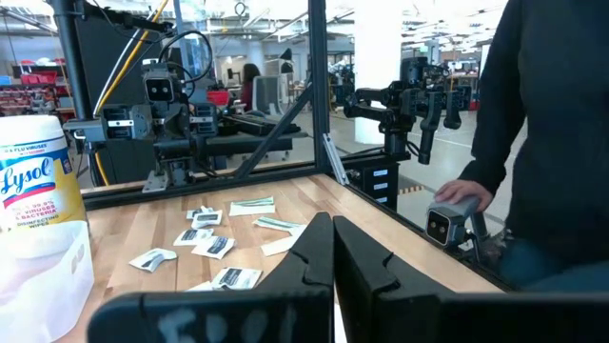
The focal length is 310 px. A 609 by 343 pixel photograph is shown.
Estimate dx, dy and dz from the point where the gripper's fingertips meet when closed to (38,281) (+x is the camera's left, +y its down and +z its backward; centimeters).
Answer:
(27.3, 8.5, -19.0)

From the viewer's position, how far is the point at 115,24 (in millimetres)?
1079

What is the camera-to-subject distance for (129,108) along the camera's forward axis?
1.722 ft

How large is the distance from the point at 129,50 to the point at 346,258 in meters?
1.381

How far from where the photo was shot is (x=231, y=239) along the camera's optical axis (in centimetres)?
49.5

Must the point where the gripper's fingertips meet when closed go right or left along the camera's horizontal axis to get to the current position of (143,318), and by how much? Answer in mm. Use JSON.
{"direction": "left", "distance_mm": 29}

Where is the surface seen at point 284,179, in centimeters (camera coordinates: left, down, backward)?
(5.7, 1.2, -76.9)

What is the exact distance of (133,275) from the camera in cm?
42.3

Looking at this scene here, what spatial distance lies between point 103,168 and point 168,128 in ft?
2.688

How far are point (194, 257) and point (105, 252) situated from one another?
15.6 centimetres

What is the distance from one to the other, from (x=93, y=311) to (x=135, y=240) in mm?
164

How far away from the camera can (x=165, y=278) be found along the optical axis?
41.2cm

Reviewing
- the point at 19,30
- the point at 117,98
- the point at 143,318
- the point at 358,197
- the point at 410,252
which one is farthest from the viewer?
the point at 19,30

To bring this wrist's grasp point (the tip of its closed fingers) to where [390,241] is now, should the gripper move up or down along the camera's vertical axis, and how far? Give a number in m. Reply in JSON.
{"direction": "down", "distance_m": 0.080}

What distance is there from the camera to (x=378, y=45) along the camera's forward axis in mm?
3731

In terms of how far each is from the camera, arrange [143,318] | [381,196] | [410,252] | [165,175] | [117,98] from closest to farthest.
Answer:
[143,318]
[410,252]
[165,175]
[381,196]
[117,98]

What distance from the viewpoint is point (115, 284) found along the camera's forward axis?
0.408m

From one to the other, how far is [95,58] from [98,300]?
1.088m

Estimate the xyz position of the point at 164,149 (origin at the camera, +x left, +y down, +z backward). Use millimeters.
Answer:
(320, -58, -690)

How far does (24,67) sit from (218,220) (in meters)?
4.930

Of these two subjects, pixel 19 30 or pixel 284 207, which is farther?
pixel 19 30

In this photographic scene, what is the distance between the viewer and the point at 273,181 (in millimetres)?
763

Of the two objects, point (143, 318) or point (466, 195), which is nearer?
point (143, 318)

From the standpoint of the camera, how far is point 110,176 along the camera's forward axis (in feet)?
3.871

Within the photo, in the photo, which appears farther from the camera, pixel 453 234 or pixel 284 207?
pixel 284 207

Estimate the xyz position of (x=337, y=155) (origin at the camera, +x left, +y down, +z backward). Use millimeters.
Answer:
(-74, -46, -750)

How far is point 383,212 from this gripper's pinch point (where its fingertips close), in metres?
0.455
